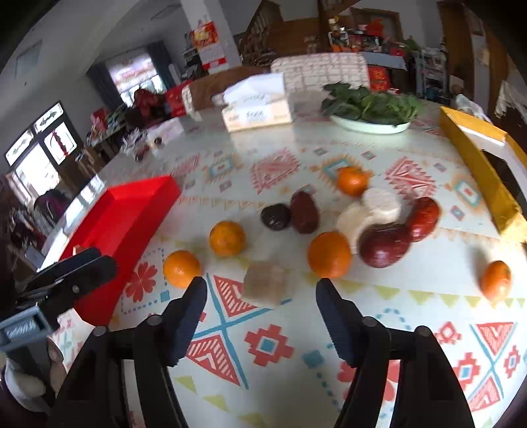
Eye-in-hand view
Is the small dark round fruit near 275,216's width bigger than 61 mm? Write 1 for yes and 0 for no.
0
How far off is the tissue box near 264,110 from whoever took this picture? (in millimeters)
343 mm.
